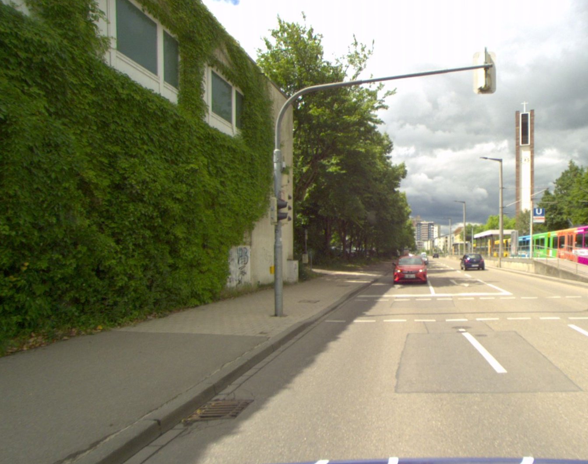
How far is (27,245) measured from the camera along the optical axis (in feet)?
22.9

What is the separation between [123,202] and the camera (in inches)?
370

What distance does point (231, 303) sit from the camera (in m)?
12.9

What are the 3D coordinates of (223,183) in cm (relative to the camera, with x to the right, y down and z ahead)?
(-188, -139, 1291)

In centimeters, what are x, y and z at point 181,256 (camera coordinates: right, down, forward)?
(-254, 63, 1070)

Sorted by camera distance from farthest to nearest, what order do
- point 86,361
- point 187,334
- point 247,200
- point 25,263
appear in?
point 247,200 → point 187,334 → point 25,263 → point 86,361

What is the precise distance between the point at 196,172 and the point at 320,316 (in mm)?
4846

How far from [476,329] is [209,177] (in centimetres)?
868

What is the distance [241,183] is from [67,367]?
9176 mm

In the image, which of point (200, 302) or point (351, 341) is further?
point (200, 302)

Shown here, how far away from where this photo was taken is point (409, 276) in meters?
19.6

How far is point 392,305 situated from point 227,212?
591 cm

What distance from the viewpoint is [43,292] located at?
24.4 ft

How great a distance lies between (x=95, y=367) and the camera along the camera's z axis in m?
6.23

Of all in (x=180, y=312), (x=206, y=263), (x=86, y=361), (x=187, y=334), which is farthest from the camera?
(x=206, y=263)

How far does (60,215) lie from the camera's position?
745cm

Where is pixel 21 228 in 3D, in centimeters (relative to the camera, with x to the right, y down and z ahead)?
(-371, -1, 692)

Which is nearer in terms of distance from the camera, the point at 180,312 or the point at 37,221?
the point at 37,221

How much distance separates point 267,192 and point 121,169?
7384mm

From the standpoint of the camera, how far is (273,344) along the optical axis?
7.25m

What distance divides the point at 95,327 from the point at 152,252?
7.61 feet

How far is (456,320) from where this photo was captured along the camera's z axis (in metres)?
8.97

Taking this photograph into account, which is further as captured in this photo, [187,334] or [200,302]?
[200,302]
